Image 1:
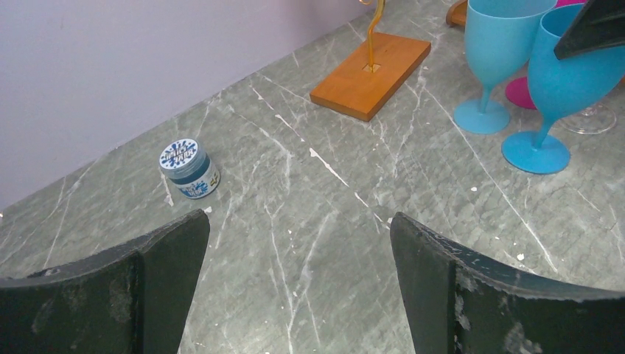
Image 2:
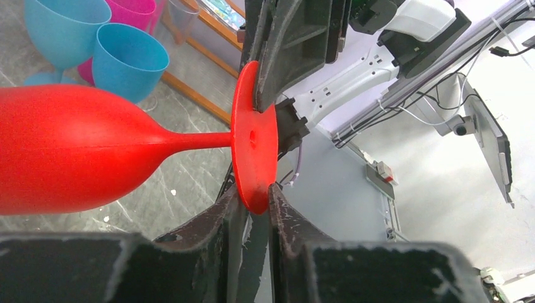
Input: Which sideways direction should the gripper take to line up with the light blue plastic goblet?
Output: left
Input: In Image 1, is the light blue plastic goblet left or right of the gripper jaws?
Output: right
